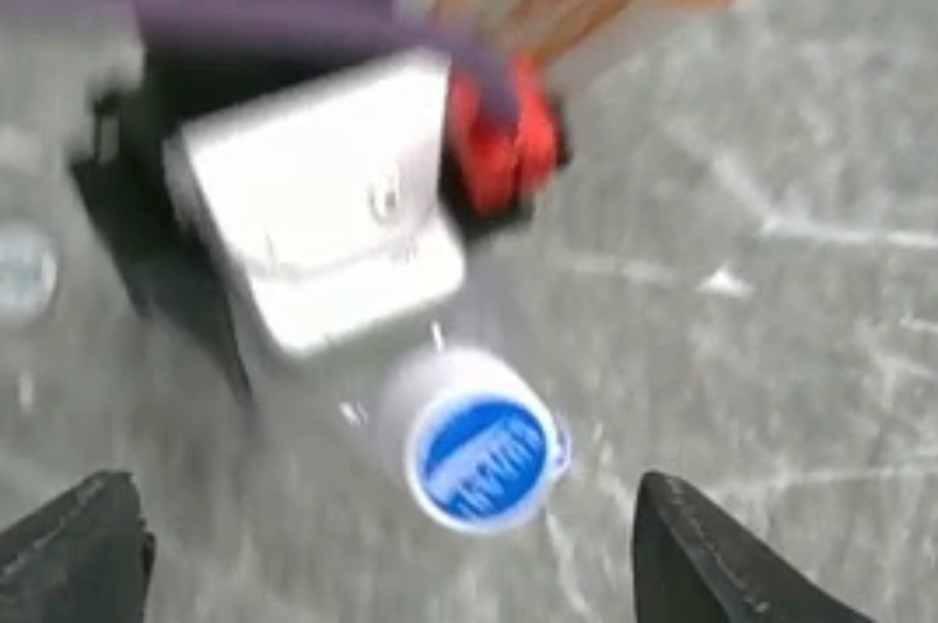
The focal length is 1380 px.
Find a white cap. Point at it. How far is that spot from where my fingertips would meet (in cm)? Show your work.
Where the fingertips would meet: pixel (382, 510), depth ≈ 14.9 cm
White cap: pixel (470, 435), depth ≈ 24.4 cm
Ahead = object depth - fingertip depth = 24.4 - 14.9 = 9.5 cm
Right of the fingertips ≈ 1.2 cm
Down from the fingertips ≈ -0.1 cm
Total distance = √(ahead² + right² + down²) = √(9.5² + 1.2² + (-0.1)²) = 9.6 cm
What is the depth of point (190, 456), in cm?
50.1
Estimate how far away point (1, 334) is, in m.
0.481
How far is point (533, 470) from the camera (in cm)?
25.0
